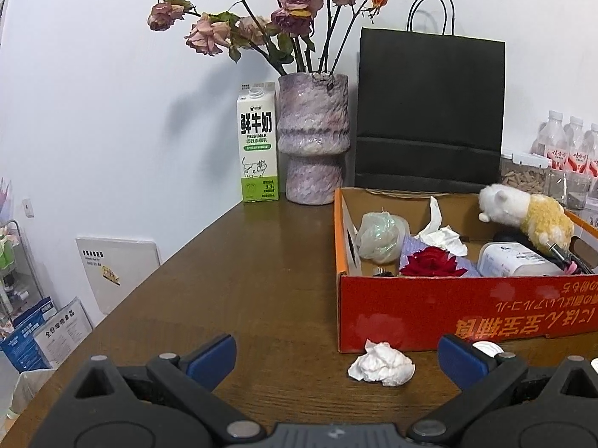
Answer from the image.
Query: 13 mm of clearance, enough for the tissue at x=383, y=364?
Result: no
Query: Let me check the distance from the white-and-yellow plush toy at x=539, y=216 to the milk carton at x=256, y=103. (in mm)
Result: Estimated: 501 mm.
Query: Using depth, how far is the orange-edged cardboard box at x=409, y=312 from the tissue at x=383, y=364 (mm)?
Result: The distance is about 41 mm.
Query: Which is nearer to the camera, would you say: the white-and-yellow plush toy at x=539, y=216 or the orange-edged cardboard box at x=409, y=312?
Result: The nearer one is the orange-edged cardboard box.
Query: Tell me which of the tissue at x=383, y=364 and the black paper bag at x=430, y=94 sits nearer to the lens.
Result: The tissue, by the look of it.
